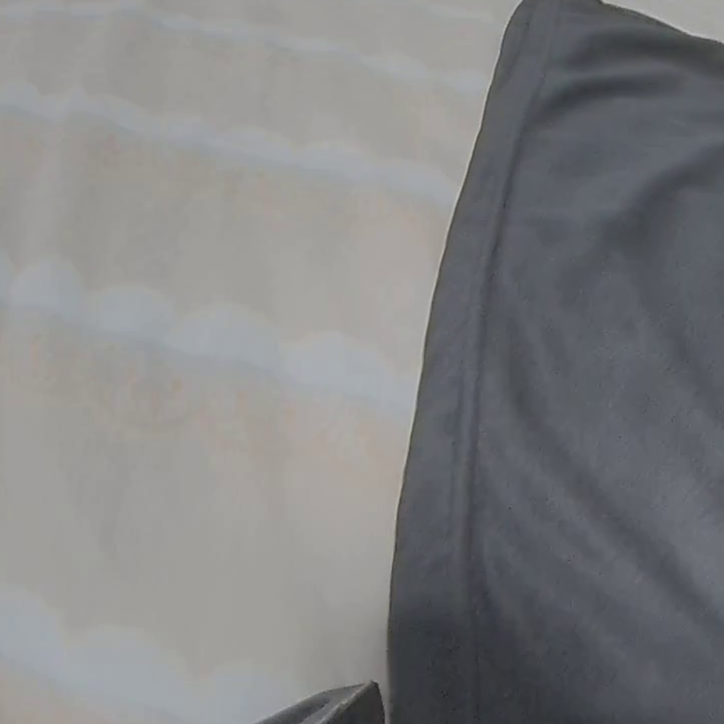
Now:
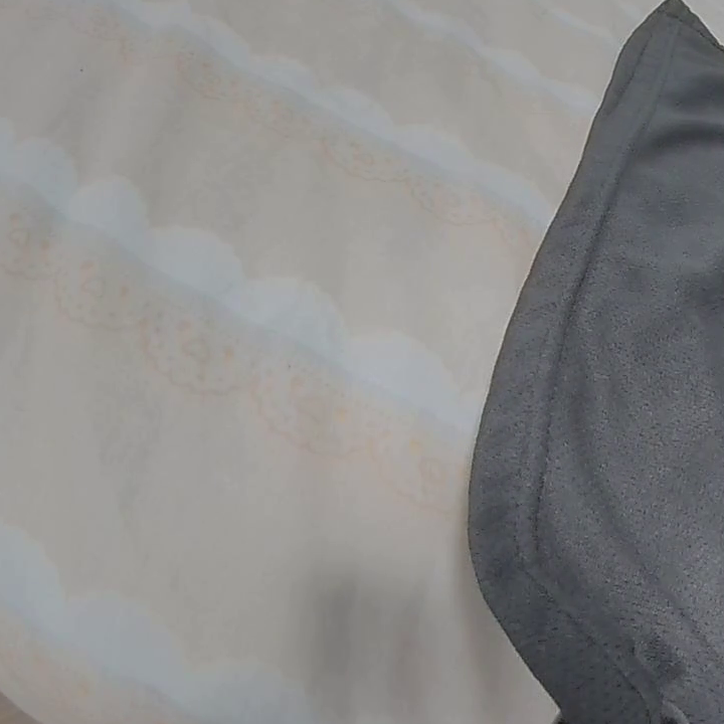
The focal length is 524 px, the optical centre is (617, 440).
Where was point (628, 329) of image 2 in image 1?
[552, 280]
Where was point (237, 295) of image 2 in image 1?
[175, 332]
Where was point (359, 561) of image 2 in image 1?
[330, 545]
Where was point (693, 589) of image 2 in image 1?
[665, 511]
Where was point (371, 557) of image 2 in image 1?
[340, 539]
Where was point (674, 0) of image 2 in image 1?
out of view
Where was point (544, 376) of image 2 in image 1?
[475, 340]
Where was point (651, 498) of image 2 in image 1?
[604, 432]
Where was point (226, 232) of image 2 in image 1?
[155, 280]
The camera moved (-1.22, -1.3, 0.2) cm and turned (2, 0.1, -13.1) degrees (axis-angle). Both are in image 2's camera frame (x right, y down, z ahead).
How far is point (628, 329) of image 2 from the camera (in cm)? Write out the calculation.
Same point in image 1: (552, 280)
Lens distortion: small
Corrected for the turn = (552, 280) rotated by (-2, -0.1, 13.1) degrees = (587, 289)
Shift in x = 587 - 628 = -41 px
Pixels from centre = 587 - 617 = -30 px
Depth = (focal length * move right - pixels from centre * move ahead) / shift = (524 * (-1.22) - (-30) * 0.2) / (-41) = (-639.28 - (-6)) / (-41) = -633.28 / (-41) = 15.4 cm
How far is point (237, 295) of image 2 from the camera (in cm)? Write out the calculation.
Same point in image 1: (175, 332)
Lens distortion: too large to triangulate
Depth ≈ 10.0 cm
